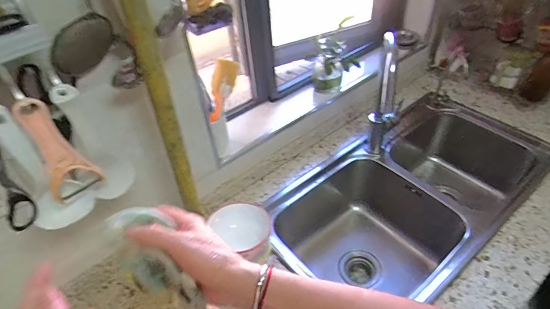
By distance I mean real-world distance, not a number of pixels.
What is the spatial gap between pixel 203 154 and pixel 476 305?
1.998 feet

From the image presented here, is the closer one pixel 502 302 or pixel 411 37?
pixel 502 302

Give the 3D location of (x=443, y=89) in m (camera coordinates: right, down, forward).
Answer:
(0.512, -0.199, 1.095)

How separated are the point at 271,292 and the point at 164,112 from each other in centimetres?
31.8

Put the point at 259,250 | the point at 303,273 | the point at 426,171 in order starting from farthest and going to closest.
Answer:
the point at 426,171 → the point at 303,273 → the point at 259,250

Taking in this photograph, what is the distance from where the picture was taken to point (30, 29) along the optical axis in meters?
0.360

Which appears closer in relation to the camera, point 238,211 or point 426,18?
point 238,211

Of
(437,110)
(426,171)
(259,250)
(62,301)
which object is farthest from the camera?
(426,171)

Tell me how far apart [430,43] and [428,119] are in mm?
236

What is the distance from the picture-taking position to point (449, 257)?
81.0cm

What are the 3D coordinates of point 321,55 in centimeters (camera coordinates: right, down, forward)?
(11.8, -25.3, 91.9)

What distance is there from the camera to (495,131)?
997 mm

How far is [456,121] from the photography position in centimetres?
105.3

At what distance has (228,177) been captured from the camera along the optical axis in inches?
33.94

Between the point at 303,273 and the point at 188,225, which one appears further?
the point at 303,273

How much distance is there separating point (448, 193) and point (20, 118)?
109.6cm

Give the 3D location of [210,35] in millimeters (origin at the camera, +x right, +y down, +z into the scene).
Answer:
(-187, -347, 1050)

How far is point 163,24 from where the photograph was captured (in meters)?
0.490

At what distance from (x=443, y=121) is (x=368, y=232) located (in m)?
0.406

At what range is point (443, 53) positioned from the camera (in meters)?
1.128

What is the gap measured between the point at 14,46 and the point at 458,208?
34.10 inches

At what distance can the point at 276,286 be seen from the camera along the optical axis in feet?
1.129

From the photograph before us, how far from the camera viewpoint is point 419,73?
1.131m
